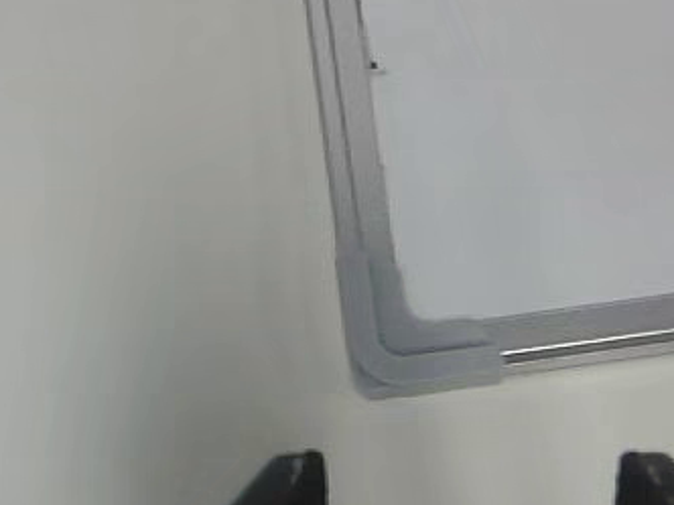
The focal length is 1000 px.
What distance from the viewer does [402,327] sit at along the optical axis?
12.85 inches

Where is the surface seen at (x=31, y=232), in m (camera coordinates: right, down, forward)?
(-0.103, -0.007, 0.355)

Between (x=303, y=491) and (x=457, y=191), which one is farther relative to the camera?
(x=457, y=191)

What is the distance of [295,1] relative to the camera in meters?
0.38

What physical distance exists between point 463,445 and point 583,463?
3.8 cm

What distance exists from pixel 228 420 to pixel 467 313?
0.278 feet

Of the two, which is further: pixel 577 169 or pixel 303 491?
pixel 577 169

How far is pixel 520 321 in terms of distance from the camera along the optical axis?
32.3 centimetres

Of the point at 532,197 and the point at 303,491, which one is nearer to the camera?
the point at 303,491

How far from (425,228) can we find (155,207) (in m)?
0.09

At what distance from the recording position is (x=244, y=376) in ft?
1.08

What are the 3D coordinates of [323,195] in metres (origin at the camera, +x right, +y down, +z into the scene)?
(-0.004, -0.020, 0.349)

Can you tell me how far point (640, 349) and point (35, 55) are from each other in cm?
24.0

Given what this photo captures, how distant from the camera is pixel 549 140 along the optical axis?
345mm

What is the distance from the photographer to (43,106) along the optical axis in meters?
0.37

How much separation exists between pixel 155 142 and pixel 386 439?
0.13 meters

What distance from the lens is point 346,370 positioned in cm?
32.7

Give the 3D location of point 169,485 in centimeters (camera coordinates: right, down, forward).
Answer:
(-5.2, 7.3, 32.0)

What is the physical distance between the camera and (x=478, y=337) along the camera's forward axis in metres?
0.32

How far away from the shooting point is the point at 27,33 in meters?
0.38

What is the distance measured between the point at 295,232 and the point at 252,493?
23.7cm
